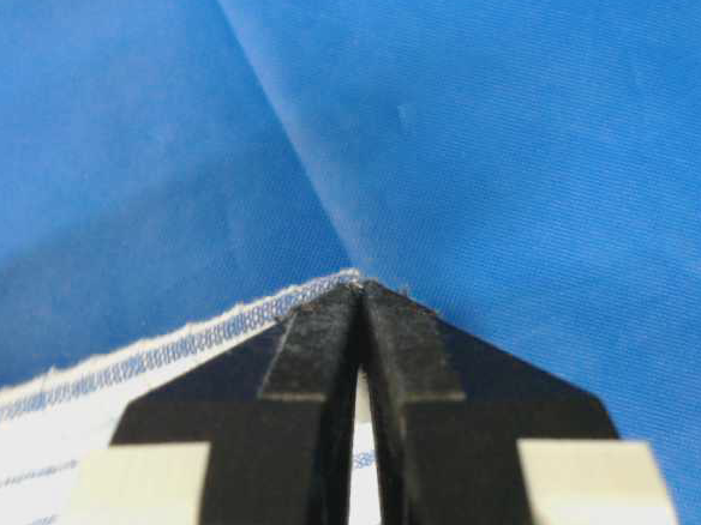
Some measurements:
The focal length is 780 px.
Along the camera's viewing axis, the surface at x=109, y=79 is 10 inches out.
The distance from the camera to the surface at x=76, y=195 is 10 inches.
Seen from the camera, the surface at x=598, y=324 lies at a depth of 10 inches.
